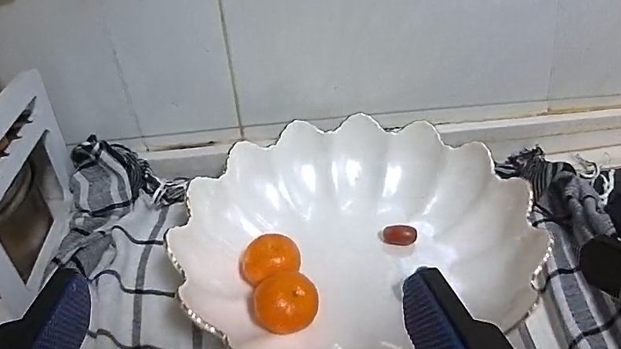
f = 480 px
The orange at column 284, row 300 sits 12.7 in from the camera.
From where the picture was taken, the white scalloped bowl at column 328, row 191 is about 17.6 in away.
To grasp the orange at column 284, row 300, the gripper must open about 1.9 in.
